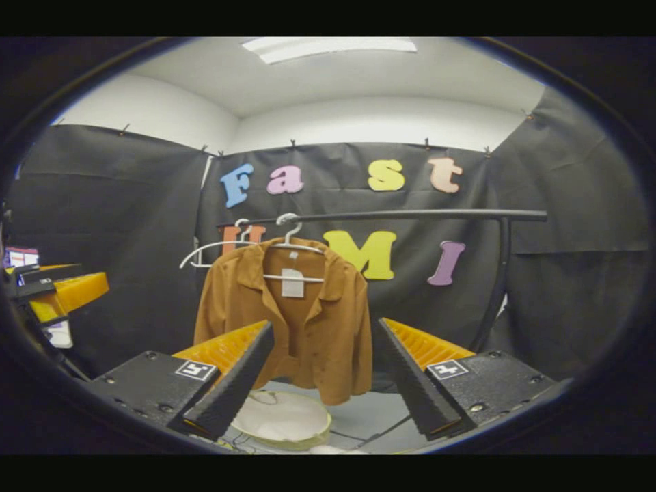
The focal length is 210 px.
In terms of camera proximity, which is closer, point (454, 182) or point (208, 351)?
point (208, 351)

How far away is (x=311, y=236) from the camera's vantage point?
1.050 meters

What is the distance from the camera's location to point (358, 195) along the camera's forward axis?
0.982 meters

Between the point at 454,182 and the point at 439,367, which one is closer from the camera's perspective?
the point at 439,367

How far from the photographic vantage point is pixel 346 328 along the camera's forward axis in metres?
0.494

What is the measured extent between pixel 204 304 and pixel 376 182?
0.922 meters

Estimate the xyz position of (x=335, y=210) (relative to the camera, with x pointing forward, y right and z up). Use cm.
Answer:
(101.1, 3.6, 20.1)

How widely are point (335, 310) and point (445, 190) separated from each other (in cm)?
80.2

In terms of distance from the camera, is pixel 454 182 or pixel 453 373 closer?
pixel 453 373

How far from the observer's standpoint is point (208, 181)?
117.5 cm

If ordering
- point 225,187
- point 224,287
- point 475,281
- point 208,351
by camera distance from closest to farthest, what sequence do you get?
point 208,351, point 224,287, point 475,281, point 225,187

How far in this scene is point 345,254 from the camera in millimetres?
1006

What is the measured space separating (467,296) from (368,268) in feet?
1.749

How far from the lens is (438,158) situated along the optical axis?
2.772ft

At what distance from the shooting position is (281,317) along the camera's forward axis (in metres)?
0.452

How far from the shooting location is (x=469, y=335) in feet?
2.498

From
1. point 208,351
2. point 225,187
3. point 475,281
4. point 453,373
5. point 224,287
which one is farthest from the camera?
point 225,187

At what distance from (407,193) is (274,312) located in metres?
0.839

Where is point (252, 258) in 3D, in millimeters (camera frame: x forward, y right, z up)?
(450, -171, -31)

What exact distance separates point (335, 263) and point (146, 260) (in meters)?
1.044

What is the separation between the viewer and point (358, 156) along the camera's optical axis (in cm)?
98.4

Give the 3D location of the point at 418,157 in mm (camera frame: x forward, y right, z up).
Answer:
(894, 469, 531)

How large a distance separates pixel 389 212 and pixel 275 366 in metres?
0.566
